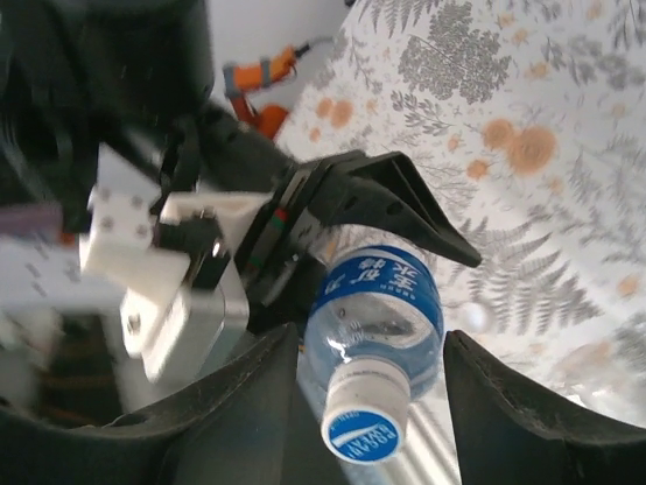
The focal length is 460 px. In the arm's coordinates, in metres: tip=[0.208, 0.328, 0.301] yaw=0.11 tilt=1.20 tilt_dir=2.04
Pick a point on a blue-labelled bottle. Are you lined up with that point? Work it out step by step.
Blue-labelled bottle: pixel (374, 331)
Going straight down, the gripper lands at: (617, 354)
Gap right in the image ≈ -0.018 m
Gap up in the image ≈ 0.004 m
Image right, in the arm's axes = (cos(yaw), sin(yaw)) = (cos(0.11), sin(0.11)) = (0.994, 0.110)
Image up, in the arm's axes = (-sin(yaw), cos(yaw)) = (-0.110, 0.994)
Move = gap right × image right + gap up × image up = -0.018 × (0.994, 0.110) + 0.004 × (-0.110, 0.994) = (-0.018, 0.002) m
Goal = tip + move = (0.208, 0.328) + (-0.018, 0.002) = (0.190, 0.330) m
Length of the move = √((-0.018)² + 0.002²) = 0.018 m
Lined up (within 0.02 m)? 0.018 < 0.02, so yes
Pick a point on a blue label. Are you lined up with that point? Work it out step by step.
Blue label: pixel (362, 436)
Going straight down, the gripper lands at: (617, 354)
Gap right in the image ≈ -0.012 m
Gap up in the image ≈ -0.033 m
Image right, in the arm's axes = (cos(yaw), sin(yaw)) = (cos(0.11), sin(0.11)) = (0.994, 0.110)
Image up, in the arm's axes = (-sin(yaw), cos(yaw)) = (-0.110, 0.994)
Move = gap right × image right + gap up × image up = -0.012 × (0.994, 0.110) + (-0.033) × (-0.110, 0.994) = (-0.008, -0.034) m
Goal = tip + move = (0.208, 0.328) + (-0.008, -0.034) = (0.200, 0.294) m
Length of the move = √((-0.008)² + (-0.034)²) = 0.035 m
Lined up (within 0.02 m)? 0.035 ≥ 0.02, so no
